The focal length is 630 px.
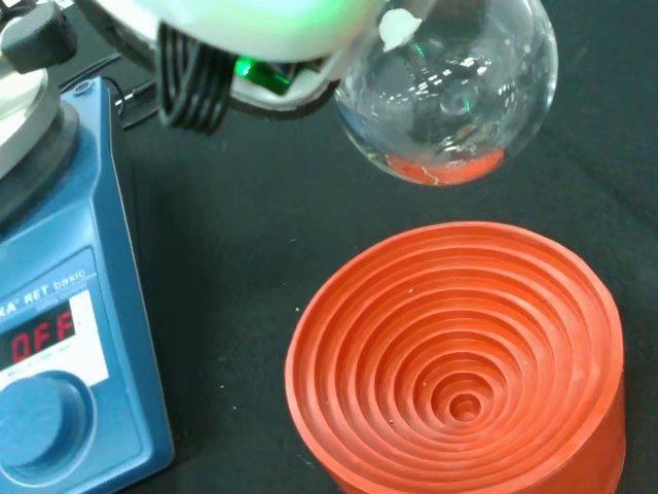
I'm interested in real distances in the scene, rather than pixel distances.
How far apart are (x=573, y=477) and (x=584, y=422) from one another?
0.044 feet

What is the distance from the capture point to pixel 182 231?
340mm

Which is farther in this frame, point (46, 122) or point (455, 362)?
point (46, 122)

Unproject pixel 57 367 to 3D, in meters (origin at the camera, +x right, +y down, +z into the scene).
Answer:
(-0.103, 0.045, 0.237)

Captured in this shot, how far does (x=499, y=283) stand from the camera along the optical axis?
0.644ft

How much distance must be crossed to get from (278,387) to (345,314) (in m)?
0.060

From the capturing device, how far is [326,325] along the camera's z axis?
19.8 cm

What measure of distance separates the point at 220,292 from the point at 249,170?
9.2cm

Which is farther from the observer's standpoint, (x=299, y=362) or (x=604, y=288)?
(x=299, y=362)

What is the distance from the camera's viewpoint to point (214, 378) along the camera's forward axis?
259 millimetres

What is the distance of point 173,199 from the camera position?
36.5 centimetres

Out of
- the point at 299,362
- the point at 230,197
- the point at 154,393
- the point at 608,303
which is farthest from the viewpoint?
the point at 230,197

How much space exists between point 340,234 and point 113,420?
0.128 meters

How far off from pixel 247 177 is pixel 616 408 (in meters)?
0.245

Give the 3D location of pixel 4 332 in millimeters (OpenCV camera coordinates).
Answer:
(-130, 34, 251)

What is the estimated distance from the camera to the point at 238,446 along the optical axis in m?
0.233

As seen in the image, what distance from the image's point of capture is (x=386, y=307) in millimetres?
204

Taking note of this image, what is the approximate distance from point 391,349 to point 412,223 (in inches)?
3.74

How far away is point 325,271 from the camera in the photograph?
0.925 feet

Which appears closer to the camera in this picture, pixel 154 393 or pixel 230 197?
pixel 154 393

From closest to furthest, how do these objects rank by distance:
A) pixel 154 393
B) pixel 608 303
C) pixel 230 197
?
pixel 608 303 < pixel 154 393 < pixel 230 197

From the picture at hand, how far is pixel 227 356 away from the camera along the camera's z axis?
0.265 metres

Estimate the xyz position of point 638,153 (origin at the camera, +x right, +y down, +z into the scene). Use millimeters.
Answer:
(130, -40, 269)
